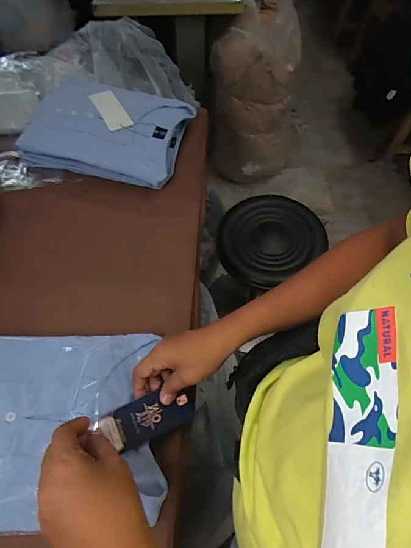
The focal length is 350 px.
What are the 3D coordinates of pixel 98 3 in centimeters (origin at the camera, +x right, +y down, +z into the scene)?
(-37.5, -94.6, 122.1)

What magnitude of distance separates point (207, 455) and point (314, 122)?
6.038 feet

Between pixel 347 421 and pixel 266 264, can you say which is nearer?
pixel 347 421

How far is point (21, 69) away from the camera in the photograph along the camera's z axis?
68.9 cm

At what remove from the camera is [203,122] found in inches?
27.99

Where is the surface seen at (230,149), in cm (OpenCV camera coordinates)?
(11.1, -54.5, 152.4)

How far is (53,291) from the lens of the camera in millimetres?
518

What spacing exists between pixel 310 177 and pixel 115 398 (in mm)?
1617

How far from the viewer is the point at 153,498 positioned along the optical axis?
36.1 cm

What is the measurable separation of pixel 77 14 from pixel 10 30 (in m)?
0.32

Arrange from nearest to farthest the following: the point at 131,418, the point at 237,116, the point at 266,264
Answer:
the point at 131,418, the point at 266,264, the point at 237,116

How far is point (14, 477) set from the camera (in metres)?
0.36

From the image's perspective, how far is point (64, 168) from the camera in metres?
0.64

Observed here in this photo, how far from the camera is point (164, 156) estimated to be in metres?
0.63

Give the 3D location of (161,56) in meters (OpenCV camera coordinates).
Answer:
(-0.105, -0.524, 0.840)

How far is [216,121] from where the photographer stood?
142.2cm

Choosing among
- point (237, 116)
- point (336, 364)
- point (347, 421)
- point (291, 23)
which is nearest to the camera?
point (347, 421)

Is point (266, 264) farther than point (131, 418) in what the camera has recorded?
Yes

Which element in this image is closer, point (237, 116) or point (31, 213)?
point (31, 213)

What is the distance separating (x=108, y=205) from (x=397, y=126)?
1716 mm

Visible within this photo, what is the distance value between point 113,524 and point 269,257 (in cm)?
81.4

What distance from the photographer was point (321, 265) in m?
0.39

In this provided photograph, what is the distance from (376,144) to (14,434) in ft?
6.66
